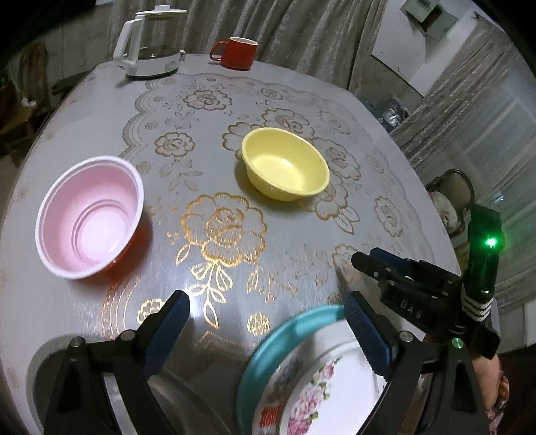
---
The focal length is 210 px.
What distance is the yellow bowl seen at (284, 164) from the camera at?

about 27.9 centimetres

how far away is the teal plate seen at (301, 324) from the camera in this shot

about 18.0 centimetres

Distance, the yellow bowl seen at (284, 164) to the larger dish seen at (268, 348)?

about 23.4 centimetres

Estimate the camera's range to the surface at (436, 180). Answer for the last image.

about 141.1 centimetres

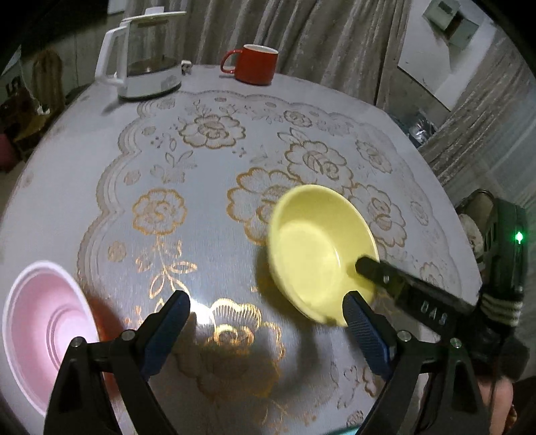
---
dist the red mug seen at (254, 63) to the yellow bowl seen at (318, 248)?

about 39.4 centimetres

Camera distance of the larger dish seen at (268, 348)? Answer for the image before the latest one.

about 15.9 centimetres

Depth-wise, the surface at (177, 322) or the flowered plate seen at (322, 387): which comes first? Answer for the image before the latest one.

the surface at (177, 322)

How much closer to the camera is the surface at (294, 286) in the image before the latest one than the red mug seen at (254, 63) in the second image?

10.8 centimetres

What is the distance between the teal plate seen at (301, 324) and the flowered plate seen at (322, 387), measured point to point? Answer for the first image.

about 7.1 centimetres

